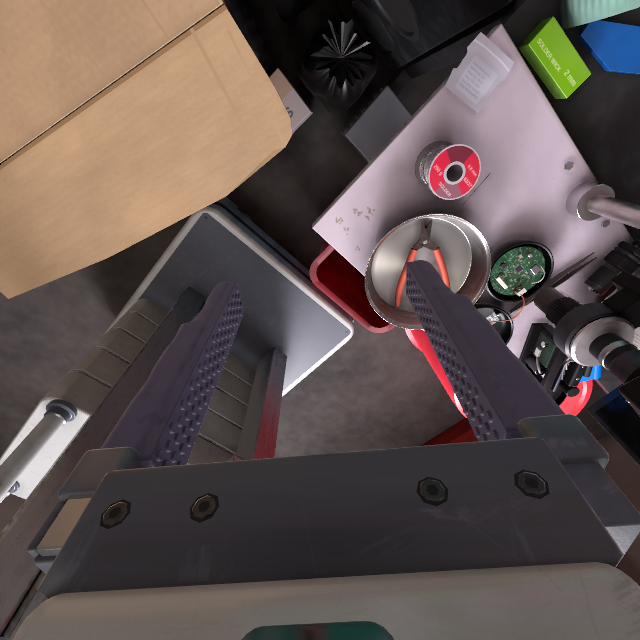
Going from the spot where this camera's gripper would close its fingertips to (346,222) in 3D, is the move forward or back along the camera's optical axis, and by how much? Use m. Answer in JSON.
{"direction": "forward", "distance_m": 0.251}

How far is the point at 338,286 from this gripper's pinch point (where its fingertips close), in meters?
0.724

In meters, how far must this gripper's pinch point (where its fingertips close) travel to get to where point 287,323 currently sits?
0.846

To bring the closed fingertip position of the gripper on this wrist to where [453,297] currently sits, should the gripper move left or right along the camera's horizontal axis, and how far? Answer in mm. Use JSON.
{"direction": "right", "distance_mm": 47}

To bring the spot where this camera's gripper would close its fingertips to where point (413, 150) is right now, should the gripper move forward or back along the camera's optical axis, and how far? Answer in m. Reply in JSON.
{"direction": "forward", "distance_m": 0.211}

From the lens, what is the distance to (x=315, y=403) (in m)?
1.475

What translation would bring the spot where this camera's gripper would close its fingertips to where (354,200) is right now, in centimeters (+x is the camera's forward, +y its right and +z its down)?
(23.8, 4.0, -12.5)

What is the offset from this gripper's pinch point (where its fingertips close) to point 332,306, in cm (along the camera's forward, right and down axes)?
(82.3, 3.5, -2.3)

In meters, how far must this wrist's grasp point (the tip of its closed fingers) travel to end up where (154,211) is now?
0.293

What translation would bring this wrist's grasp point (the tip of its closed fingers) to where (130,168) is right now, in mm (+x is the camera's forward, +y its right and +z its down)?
(184, -195, -139)

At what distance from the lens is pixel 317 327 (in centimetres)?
101.5

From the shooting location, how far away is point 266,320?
3.287 ft

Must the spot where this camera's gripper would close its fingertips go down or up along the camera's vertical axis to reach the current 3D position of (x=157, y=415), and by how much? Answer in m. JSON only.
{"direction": "down", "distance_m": 0.041}

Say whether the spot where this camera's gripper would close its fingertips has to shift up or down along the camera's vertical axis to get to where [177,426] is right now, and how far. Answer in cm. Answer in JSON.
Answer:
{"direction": "down", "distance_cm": 4.5}

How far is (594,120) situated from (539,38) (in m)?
0.118

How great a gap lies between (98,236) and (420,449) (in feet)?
1.439

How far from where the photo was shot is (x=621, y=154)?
0.396 metres

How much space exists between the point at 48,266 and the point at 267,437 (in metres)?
0.536

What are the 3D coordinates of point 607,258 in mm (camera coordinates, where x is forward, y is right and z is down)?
(437, 366, -78)

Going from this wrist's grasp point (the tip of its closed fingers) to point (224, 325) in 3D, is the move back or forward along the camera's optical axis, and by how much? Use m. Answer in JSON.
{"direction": "back", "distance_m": 0.029}
